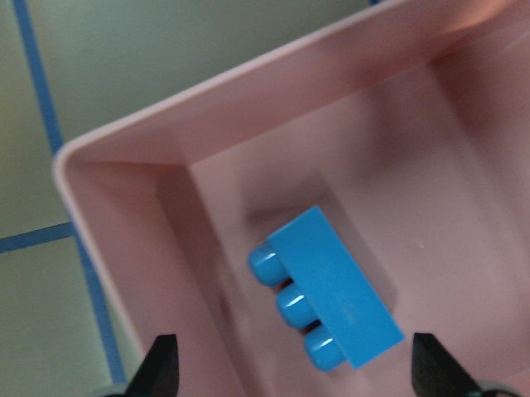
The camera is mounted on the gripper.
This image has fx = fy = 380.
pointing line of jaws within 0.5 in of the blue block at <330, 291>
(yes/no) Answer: No
